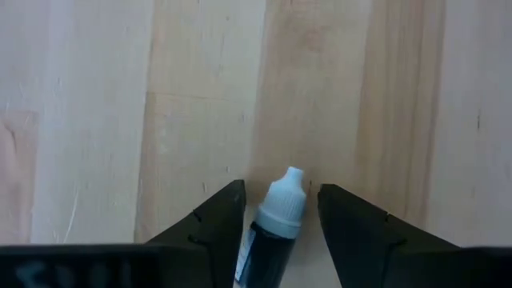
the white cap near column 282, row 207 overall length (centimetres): 2.7
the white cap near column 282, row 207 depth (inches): 3.9
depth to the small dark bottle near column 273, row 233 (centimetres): 9.8
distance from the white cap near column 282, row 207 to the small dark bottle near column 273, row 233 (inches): 0.4
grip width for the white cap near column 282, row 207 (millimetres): 16
